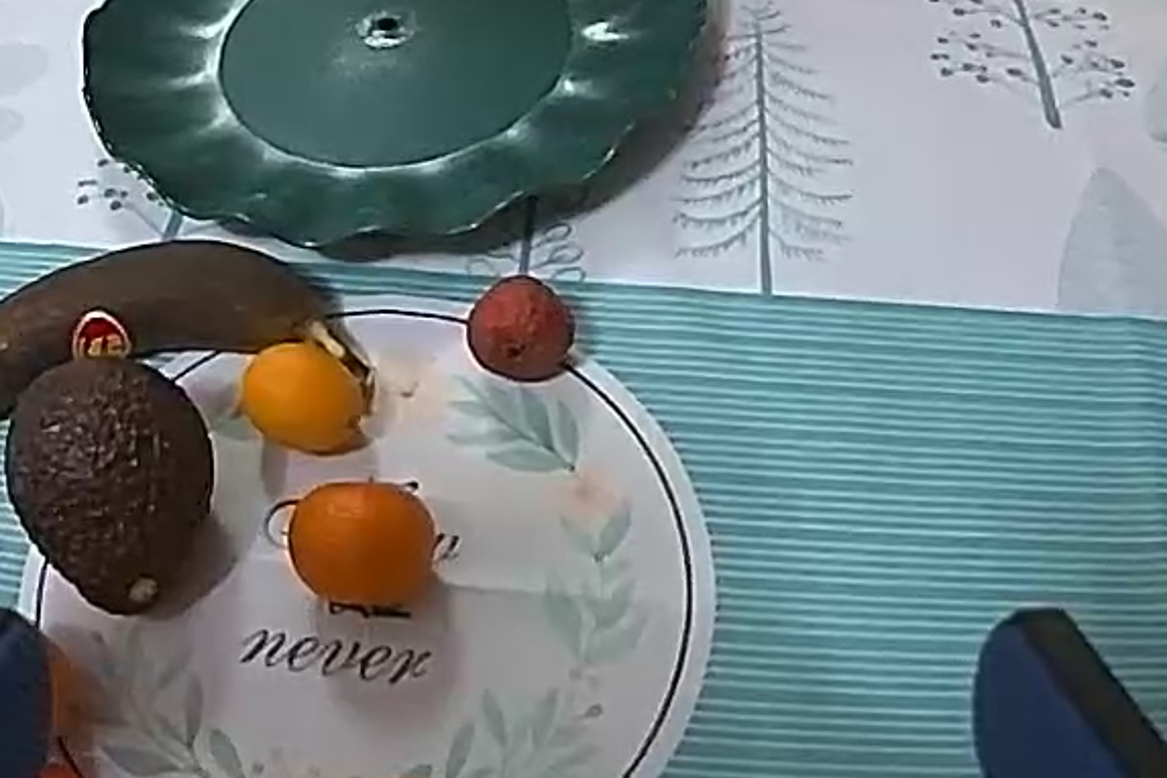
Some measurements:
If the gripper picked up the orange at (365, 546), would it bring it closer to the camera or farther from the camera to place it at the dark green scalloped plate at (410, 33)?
Farther
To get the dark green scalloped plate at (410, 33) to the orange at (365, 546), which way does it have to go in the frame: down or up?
Down
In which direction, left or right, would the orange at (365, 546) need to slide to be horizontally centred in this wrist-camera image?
Right
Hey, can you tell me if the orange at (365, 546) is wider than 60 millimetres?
Nope
